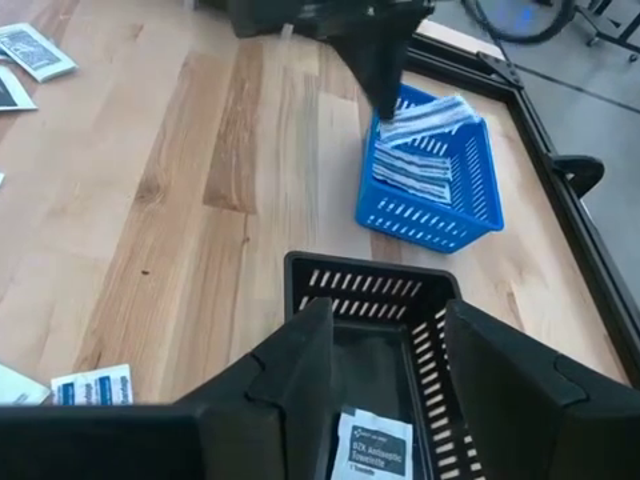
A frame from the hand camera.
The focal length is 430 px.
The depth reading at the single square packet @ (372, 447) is 239 mm.
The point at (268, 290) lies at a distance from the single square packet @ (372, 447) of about 116 mm.
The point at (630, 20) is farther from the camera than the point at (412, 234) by 3934 mm.
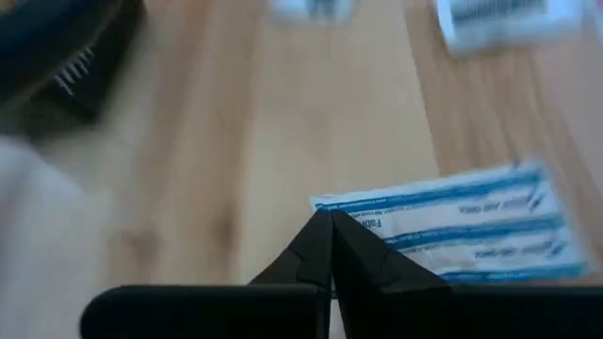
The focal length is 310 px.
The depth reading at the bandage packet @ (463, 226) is 111 mm.
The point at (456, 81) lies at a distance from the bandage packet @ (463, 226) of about 68 mm.
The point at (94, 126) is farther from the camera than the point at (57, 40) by 33 mm.
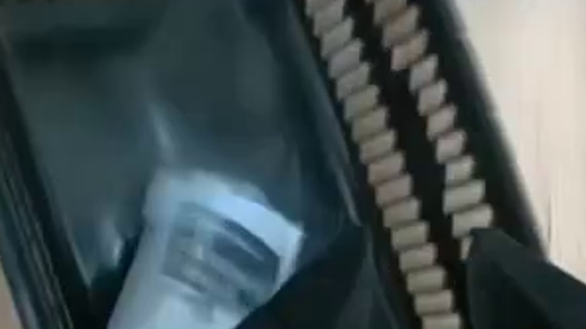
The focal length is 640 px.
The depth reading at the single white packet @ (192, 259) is 168 mm.
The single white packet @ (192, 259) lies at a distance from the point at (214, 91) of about 48 mm.
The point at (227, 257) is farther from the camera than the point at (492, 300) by 81 mm.
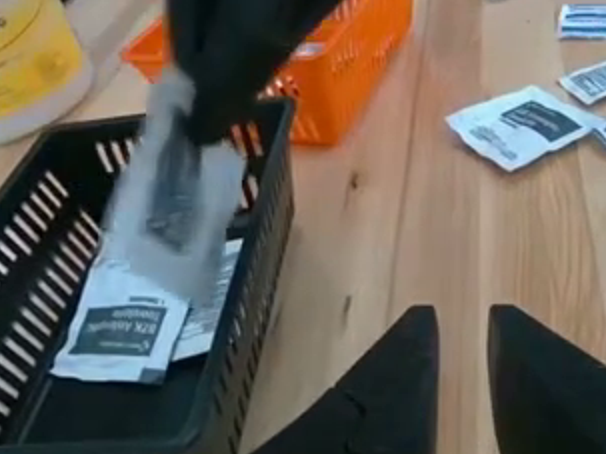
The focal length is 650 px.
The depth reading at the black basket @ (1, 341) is 250 mm.
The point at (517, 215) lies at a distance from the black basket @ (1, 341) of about 200 mm.
